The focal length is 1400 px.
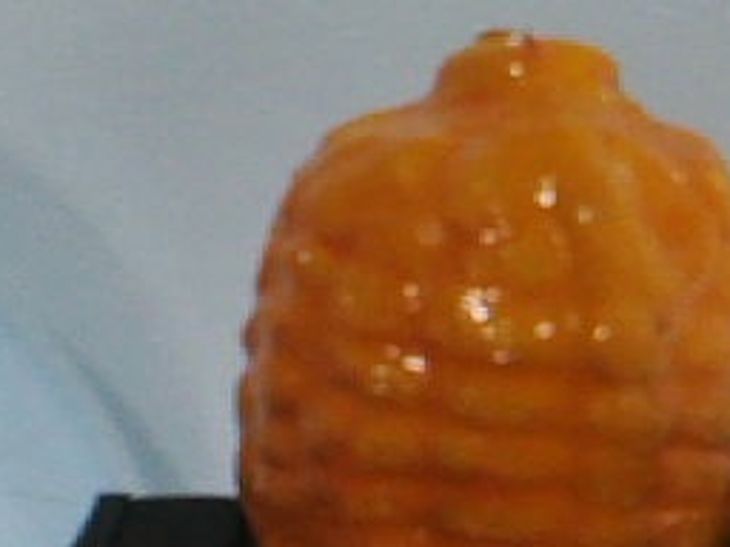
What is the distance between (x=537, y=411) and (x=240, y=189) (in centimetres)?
13.0

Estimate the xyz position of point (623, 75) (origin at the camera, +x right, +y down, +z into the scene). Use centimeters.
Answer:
(3.8, -2.9, 20.4)

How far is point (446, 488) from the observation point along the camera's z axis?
96mm

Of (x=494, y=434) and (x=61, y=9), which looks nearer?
(x=494, y=434)

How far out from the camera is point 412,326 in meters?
0.095

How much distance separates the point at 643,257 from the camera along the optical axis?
96 mm

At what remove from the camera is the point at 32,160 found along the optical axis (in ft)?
0.738

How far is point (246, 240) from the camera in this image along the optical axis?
0.219 meters

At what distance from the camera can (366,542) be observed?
0.098 meters

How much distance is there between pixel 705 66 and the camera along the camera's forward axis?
201 mm

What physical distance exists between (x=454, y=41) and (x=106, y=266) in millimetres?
65

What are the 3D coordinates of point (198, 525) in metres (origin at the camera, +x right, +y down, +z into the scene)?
(-0.012, 0.019, 0.106)

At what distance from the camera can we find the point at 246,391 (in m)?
0.109

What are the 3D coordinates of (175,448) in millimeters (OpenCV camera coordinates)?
(-29, 27, 223)

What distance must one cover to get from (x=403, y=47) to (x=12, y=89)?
0.205 feet

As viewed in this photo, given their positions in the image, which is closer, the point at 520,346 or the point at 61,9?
the point at 520,346

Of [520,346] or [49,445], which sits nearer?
[520,346]

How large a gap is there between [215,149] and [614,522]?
0.439ft

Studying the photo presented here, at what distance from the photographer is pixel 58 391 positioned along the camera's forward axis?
22.6 centimetres

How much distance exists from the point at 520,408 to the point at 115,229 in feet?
0.456

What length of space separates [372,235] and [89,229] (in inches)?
5.25
